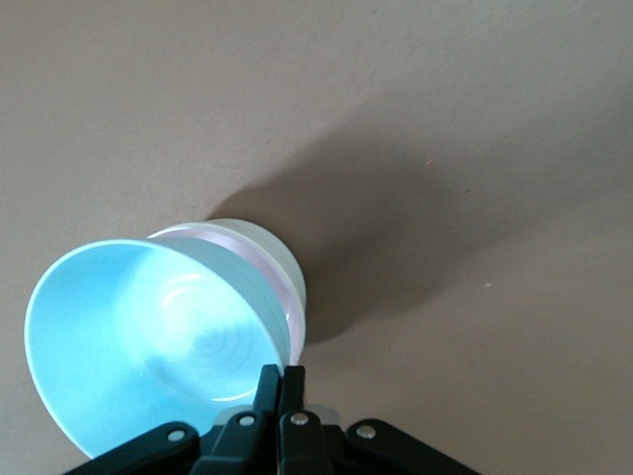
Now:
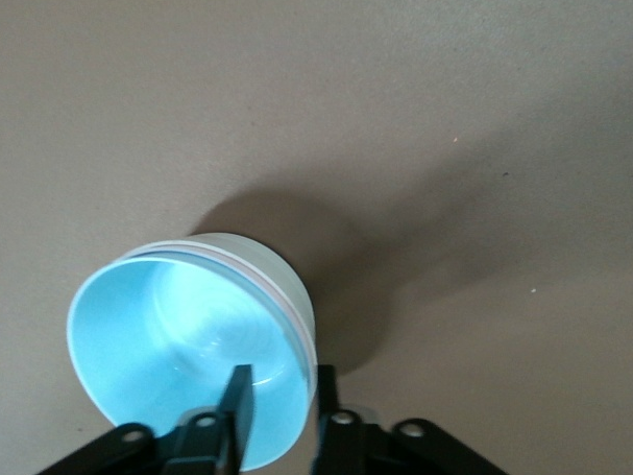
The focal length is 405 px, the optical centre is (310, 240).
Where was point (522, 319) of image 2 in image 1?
[484, 306]
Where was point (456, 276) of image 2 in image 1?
[431, 268]
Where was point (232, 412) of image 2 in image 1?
on the gripper
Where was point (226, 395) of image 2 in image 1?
on the gripper
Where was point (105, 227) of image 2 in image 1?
[142, 217]
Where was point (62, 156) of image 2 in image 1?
[108, 156]
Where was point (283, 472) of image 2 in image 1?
hidden
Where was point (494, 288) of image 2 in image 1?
[462, 280]
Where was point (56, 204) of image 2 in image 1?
[101, 196]
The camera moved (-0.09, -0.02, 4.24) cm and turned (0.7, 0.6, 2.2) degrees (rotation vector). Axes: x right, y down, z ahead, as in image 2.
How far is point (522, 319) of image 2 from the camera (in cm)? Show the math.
Match in image 1: (484, 306)
Lens distortion: small
With the camera's turn undone = (484, 306) rotated by (-0.7, -0.6, -2.2) degrees = (482, 304)
Parallax in x = 482 - 522 = -40 px
Pixels from centre = 482 - 310 = 172 px
Depth = (focal length * move right - pixels from centre * move ahead) / parallax = (405 * (-0.09) - 172 * 4.24) / (-40) = (-36.45 - 729.28) / (-40) = -765.73 / (-40) = 19.1 cm
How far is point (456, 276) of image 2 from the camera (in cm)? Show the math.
Match in image 1: (431, 268)
Lens distortion: small
With the camera's turn undone = (431, 268) rotated by (-0.7, -0.6, -2.2) degrees = (428, 268)
Parallax in x = 428 - 456 = -28 px
Pixels from centre = 428 - 310 = 118 px
Depth = (focal length * move right - pixels from centre * move ahead) / parallax = (405 * (-0.09) - 118 * 4.24) / (-28) = (-36.45 - 500.32) / (-28) = -536.77 / (-28) = 19.2 cm
